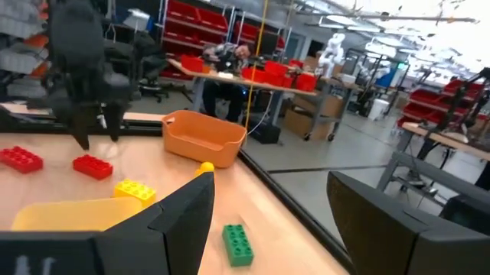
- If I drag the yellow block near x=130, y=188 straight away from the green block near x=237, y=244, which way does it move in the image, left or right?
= left
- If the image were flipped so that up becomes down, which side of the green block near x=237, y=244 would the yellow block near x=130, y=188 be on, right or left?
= left
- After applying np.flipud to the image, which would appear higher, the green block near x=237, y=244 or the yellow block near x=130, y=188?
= the green block
